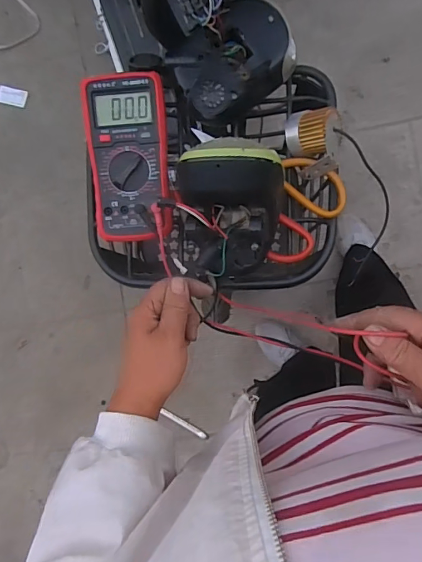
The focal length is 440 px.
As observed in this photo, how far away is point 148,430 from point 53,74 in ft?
4.50

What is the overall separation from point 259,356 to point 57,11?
1.25 meters

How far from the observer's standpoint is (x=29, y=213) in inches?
55.90

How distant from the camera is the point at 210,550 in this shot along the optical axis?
0.20 m

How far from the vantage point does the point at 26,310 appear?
1.39 meters

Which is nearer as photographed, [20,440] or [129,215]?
[129,215]

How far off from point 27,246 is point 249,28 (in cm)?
113.2

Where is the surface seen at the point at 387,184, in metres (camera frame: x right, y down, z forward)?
(0.489, -0.268, 1.218)

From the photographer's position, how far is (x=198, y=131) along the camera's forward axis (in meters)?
0.54

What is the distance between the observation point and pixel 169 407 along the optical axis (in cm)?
129.8

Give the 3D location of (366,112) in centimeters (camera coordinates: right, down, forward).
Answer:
(43.0, -46.7, 121.7)

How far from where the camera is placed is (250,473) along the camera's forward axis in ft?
0.79

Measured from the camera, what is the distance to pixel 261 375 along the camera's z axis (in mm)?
1294

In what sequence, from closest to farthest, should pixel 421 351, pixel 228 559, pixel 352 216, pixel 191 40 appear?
pixel 228 559 → pixel 421 351 → pixel 191 40 → pixel 352 216

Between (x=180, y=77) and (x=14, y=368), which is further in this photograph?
(x=14, y=368)

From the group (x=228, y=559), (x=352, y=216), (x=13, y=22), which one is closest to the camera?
(x=228, y=559)

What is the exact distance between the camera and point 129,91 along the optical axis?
1.633 feet

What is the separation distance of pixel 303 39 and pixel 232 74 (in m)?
0.90

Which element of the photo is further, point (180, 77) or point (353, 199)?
point (353, 199)

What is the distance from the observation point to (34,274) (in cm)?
140.6

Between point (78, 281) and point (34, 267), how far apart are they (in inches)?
5.82

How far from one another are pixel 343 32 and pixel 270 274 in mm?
885

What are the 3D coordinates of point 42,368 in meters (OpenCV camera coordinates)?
(-0.536, 0.279, 1.398)
